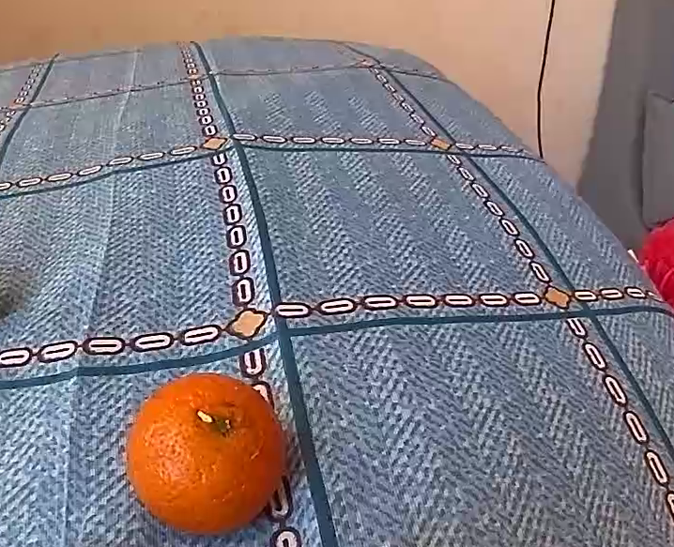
farther from viewpoint the lone orange mandarin located at <205, 453> vs the blue checked cloth located at <461, 444>: blue checked cloth
the lone orange mandarin located at <205, 453> to the blue checked cloth located at <461, 444> straight line (cm): 7.8
dist the spot at <86, 47> to the spot at <431, 204> (cm): 105.7
lens-to-spot at <410, 452> distance (cm): 15.5
camera range to the spot at <421, 298> (cm): 21.1
distant one of the spot at <549, 81>, the spot at <106, 24>: spot at <549, 81>
the spot at <431, 204> camera range (cm): 26.9
viewer distance to the spot at <86, 47> (cm): 106.5
